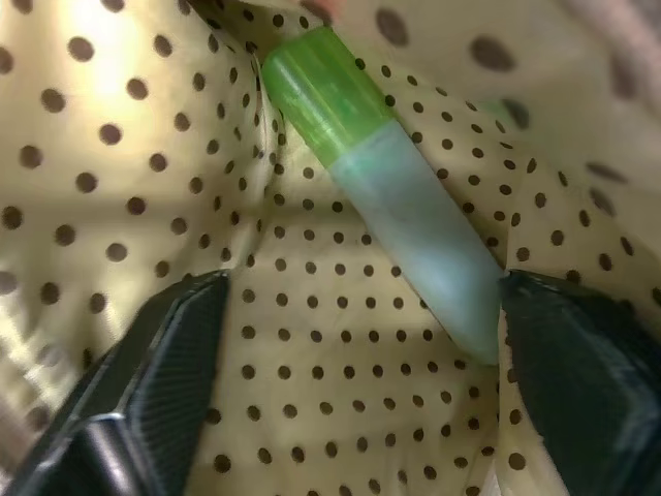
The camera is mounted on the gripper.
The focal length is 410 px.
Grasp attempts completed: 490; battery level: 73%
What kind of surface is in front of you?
It is a shiny, cream-coloured fabric with dark polka dots.
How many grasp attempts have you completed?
I have completed 490 grasp attempts.
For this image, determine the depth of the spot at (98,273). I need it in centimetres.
approximately 8.1 cm
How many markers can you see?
I can see one marker.
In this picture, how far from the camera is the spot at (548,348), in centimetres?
approximately 8.0 cm
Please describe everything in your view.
A marker with a green cap and a pale body lies on folded, cream-coloured fabric covered in dark dots. The dark fingers of my gripper reach in from the lower left and the right, on either side of the view.
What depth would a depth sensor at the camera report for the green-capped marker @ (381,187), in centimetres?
approximately 11.3 cm
